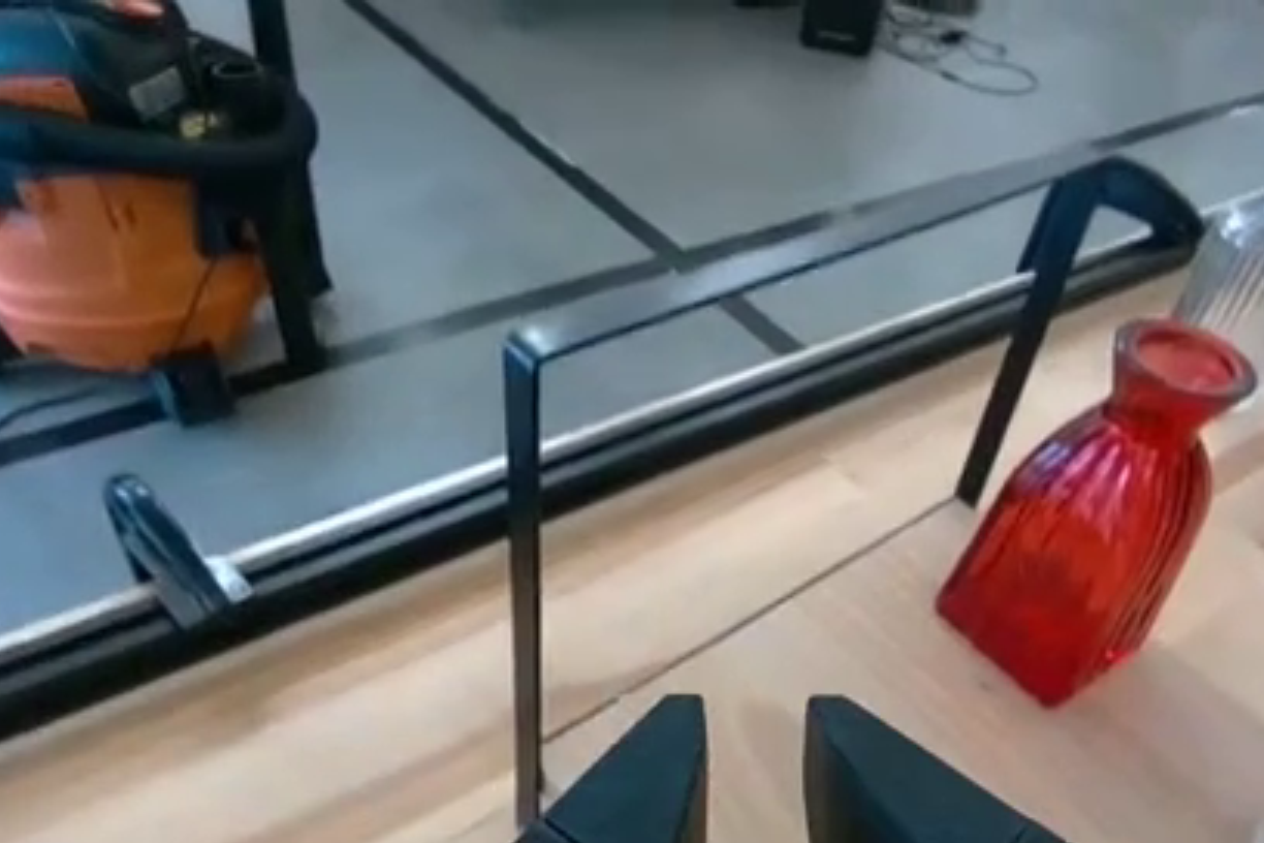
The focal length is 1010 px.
Trimming a strip off just one side edge, which side, right or left, would you crop to cut out the red vase seen at 1073,562 but keep the orange vacuum seen at 122,134?
Right
If one person said the red vase seen at 1073,562 is left of the orange vacuum seen at 122,134 and another said the orange vacuum seen at 122,134 is left of the red vase seen at 1073,562, which claim would be wrong, the first claim or the second claim?
The first claim
A rangefinder aimed at the orange vacuum seen at 122,134 accidentally measured the red vase seen at 1073,562 instead. Is the resulting reading for the orange vacuum seen at 122,134 too high or too low?
Too low
Leaving out the nearer of the orange vacuum seen at 122,134 and the red vase seen at 1073,562 to the camera, is the orange vacuum seen at 122,134 the one left?
Yes
